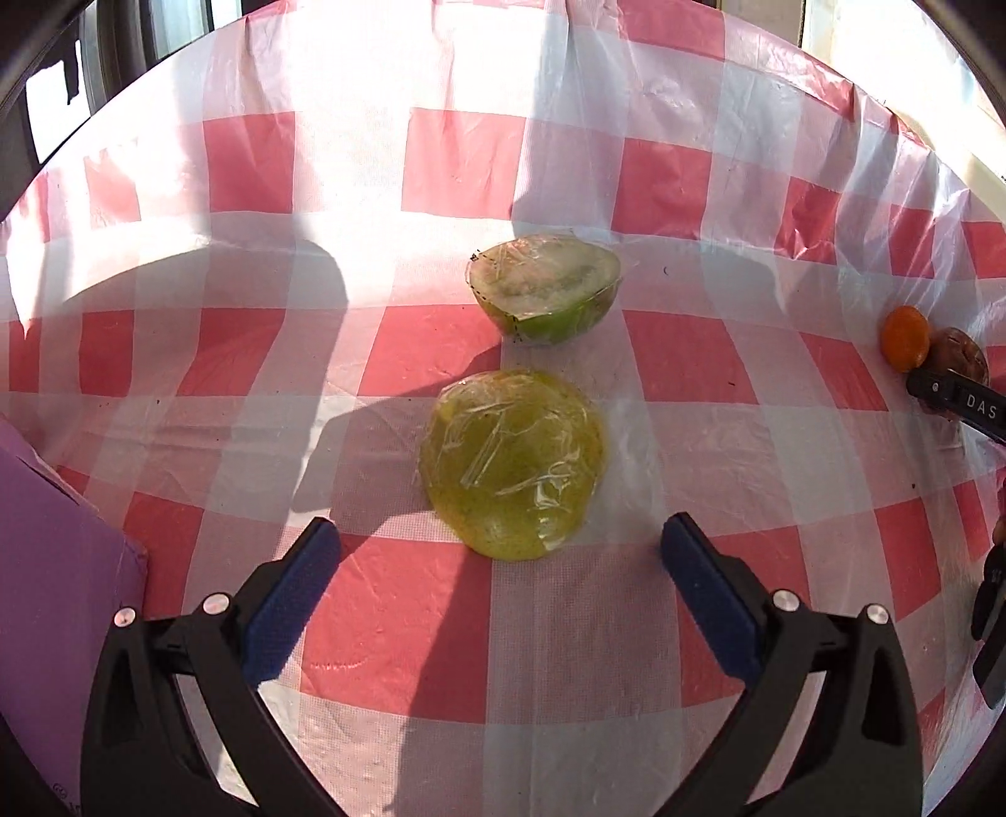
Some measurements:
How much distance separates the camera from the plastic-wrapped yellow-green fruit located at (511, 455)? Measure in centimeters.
~10.1 centimeters
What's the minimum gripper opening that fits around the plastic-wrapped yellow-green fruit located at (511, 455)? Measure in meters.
~0.052 meters
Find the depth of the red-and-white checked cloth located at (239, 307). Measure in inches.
~6.8 inches
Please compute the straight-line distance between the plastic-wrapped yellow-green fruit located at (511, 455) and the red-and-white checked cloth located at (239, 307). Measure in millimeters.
~177 millimeters
